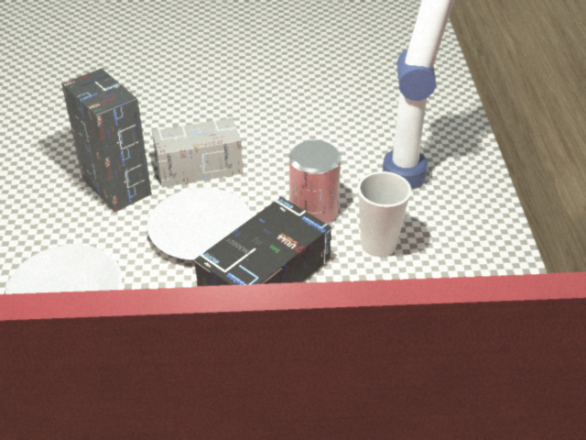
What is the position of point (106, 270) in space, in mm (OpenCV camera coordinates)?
(-254, 69, 1122)

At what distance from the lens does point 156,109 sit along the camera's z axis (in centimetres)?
142.2

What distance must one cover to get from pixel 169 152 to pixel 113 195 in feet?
0.34

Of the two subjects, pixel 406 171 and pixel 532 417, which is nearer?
pixel 532 417

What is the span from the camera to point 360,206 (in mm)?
1115

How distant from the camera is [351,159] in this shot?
1322mm

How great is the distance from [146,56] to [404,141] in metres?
0.58

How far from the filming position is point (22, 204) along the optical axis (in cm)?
124.0

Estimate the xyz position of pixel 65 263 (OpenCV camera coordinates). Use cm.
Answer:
(-31.4, 6.0, 113.8)

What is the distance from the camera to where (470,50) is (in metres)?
3.14

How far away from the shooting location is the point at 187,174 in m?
1.26

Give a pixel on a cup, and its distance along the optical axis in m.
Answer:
[382,217], 1.099 m

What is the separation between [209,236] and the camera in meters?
1.19

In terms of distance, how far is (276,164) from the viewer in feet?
4.31

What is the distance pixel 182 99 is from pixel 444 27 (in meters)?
0.53

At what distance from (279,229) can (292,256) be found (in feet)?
0.17

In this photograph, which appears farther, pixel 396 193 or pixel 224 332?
pixel 396 193
